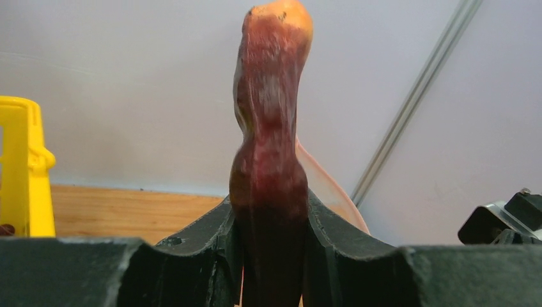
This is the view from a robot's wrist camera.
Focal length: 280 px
proximity winner point (466, 232) vs point (10, 162): point (466, 232)
proximity winner point (174, 267) vs point (240, 244): point (174, 267)
proximity winner point (267, 49) vs point (503, 192): point (267, 49)
point (273, 18) depth (from camera): 3.8 inches
Euclidean point (174, 267)–point (10, 162): 17.2 inches
range point (240, 244) to point (503, 192): 25.7 inches
line length point (466, 232) to point (267, 49): 8.8 inches
